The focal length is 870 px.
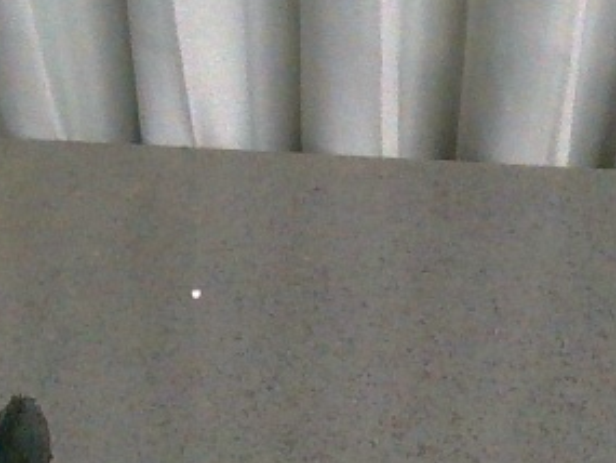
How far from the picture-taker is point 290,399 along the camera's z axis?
0.456 metres

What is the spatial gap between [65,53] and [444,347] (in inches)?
15.23

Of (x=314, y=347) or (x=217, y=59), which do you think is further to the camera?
(x=217, y=59)

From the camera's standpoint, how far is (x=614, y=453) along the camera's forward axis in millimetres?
420

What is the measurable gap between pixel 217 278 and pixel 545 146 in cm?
29.1

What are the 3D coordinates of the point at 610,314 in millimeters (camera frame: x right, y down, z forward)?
(184, 51, 522)

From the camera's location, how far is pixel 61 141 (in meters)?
0.739

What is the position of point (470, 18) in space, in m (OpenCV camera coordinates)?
(0.123, -0.161, 0.656)

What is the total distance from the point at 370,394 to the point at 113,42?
0.371 m

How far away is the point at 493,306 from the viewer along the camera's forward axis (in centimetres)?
52.9

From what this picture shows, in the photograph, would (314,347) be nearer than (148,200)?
Yes

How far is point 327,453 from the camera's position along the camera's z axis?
423mm

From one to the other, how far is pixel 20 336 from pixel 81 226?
0.130m

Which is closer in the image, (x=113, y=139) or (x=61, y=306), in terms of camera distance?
(x=61, y=306)

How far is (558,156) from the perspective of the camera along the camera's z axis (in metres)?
0.690

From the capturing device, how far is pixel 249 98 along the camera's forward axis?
0.696m

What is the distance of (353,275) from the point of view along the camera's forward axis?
1.842ft

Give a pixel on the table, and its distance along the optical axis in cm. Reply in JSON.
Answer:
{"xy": [487, 371], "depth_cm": 47.5}
